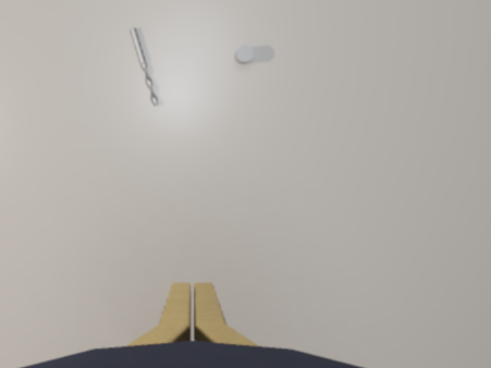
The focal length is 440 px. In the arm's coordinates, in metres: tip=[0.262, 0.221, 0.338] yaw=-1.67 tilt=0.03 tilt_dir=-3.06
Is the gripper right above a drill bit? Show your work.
Drill bit: pixel (143, 63)
Where the gripper would land: (190, 169)
Gap right in the image: about -0.043 m
Gap up in the image: about 0.098 m
Image right, in the arm's axes = (cos(yaw), sin(yaw)) = (cos(-1.67), sin(-1.67)) = (-0.099, -0.995)
Image up, in the arm's axes = (-sin(yaw), cos(yaw)) = (0.995, -0.099)
Move = gap right * image right + gap up * image up = -0.043 * (-0.099, -0.995) + 0.098 * (0.995, -0.099) = (0.102, 0.033) m
New position = tip + move = (0.262, 0.221) + (0.102, 0.033) = (0.364, 0.254) m
Distance to move = sqrt(0.102^2 + 0.033^2) = 0.107 m
Lined up (within 0.02 m)? 0.107 >= 0.02, so no
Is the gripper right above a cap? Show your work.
Cap: pixel (243, 54)
Where the gripper would land: (190, 169)
Gap right in the image: about 0.046 m
Gap up in the image: about 0.103 m
Image right, in the arm's axes = (cos(yaw), sin(yaw)) = (cos(-1.67), sin(-1.67)) = (-0.099, -0.995)
Image up, in the arm's axes = (-sin(yaw), cos(yaw)) = (0.995, -0.099)
Move = gap right * image right + gap up * image up = 0.046 * (-0.099, -0.995) + 0.103 * (0.995, -0.099) = (0.098, -0.056) m
New position = tip + move = (0.262, 0.221) + (0.098, -0.056) = (0.360, 0.165) m
Distance to move = sqrt(0.098^2 + (-0.056)^2) = 0.113 m
Lined up (within 0.02 m)? 0.113 >= 0.02, so no
